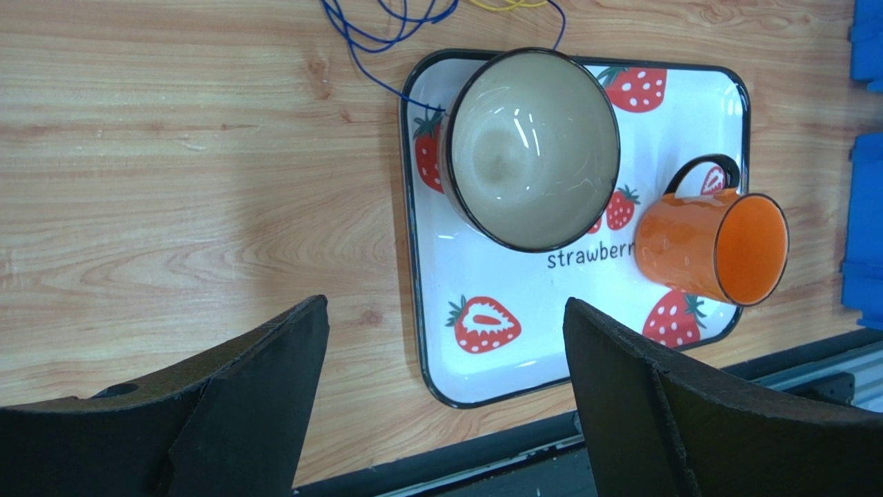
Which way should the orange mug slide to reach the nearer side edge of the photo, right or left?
right

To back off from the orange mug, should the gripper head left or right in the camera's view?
left

